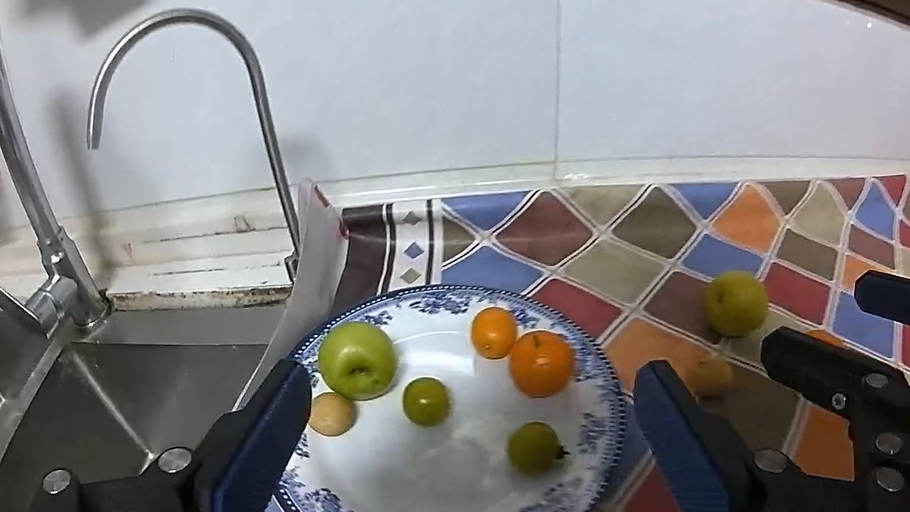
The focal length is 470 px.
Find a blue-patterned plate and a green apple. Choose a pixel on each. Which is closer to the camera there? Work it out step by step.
Blue-patterned plate: at (399, 497), depth ≈ 22.3 cm
Green apple: at (356, 360), depth ≈ 26.4 cm
Compare the depths: 22.3 < 26.4
Closer to the camera: blue-patterned plate
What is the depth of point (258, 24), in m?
0.336
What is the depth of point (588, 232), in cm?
42.8
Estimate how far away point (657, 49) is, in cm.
37.5
